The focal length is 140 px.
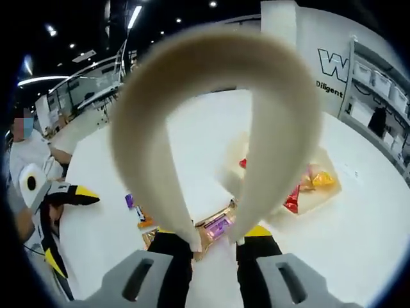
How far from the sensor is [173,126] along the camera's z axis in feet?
1.138

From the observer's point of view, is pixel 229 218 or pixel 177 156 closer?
pixel 229 218

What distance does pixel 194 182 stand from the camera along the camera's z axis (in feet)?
0.671

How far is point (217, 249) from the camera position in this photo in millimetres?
128

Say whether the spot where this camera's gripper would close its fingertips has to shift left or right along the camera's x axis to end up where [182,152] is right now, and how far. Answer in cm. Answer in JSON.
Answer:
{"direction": "left", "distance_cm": 7.0}

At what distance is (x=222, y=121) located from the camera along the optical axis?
1.213ft

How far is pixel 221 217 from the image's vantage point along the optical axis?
149 millimetres

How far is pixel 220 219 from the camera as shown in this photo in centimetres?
14.6

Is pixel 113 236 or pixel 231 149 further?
pixel 231 149

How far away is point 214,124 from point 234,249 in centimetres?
29.8

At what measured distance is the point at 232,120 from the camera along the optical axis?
1.243ft

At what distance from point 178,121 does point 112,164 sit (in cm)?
22.0

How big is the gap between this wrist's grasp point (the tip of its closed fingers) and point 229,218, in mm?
27

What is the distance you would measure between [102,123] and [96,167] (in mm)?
3807

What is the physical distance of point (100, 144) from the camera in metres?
0.294

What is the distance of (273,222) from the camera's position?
0.152m

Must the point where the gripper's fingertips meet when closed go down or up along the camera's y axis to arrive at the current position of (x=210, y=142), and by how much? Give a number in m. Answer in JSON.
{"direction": "up", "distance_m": 0.093}

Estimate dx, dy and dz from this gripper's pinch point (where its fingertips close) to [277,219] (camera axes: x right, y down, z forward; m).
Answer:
(0.077, 0.026, 0.026)

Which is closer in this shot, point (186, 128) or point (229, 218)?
point (229, 218)

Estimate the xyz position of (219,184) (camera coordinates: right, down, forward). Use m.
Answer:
(0.011, 0.038, 0.202)

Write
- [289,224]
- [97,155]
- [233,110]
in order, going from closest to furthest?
[289,224], [97,155], [233,110]

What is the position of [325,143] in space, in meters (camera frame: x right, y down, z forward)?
(0.353, -0.052, 0.311)

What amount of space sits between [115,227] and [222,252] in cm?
14.8

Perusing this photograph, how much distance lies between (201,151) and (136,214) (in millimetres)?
165

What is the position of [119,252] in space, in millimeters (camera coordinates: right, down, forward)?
(-115, 116, 109)

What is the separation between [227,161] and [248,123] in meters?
0.176

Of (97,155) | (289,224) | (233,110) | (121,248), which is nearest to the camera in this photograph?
(121,248)
